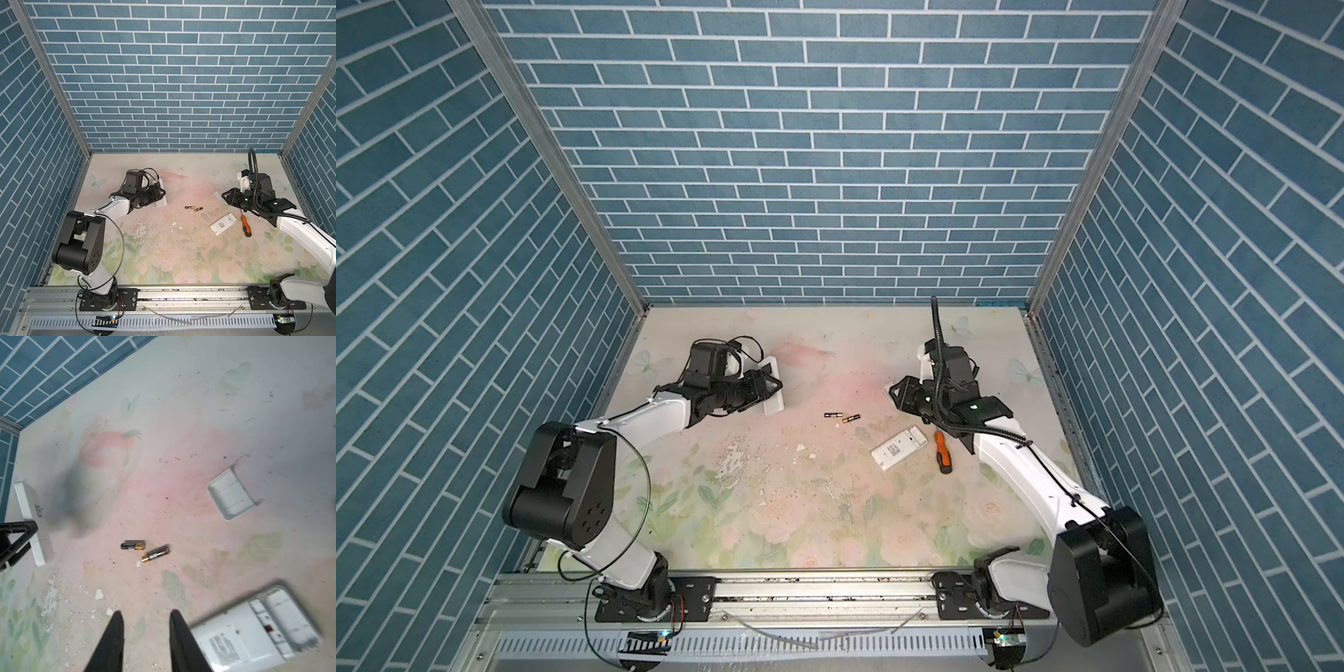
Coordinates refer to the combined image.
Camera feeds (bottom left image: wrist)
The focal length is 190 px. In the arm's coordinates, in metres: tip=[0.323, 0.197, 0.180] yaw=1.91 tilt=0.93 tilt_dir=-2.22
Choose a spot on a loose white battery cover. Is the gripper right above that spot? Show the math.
Loose white battery cover: pixel (232, 494)
Where the gripper would land: (225, 589)
Gap right in the picture ≈ 0.022 m
Gap up in the picture ≈ 0.106 m
Picture right, in the arm's axes = (cos(yaw), sin(yaw)) = (cos(1.91), sin(1.91)) = (-0.333, 0.943)
Picture up, in the arm's axes = (-sin(yaw), cos(yaw)) = (-0.943, -0.333)
Move = gap right × picture right + gap up × picture up = 0.022 × (-0.333, 0.943) + 0.106 × (-0.943, -0.333) = (-0.107, -0.015) m
Target = tip + move = (0.323, 0.197) + (-0.107, -0.015) = (0.216, 0.182) m
Length of the move = √((-0.107)² + (-0.015)²) = 0.108 m
Lined up (within 0.02 m)? 0.108 ≥ 0.02, so no
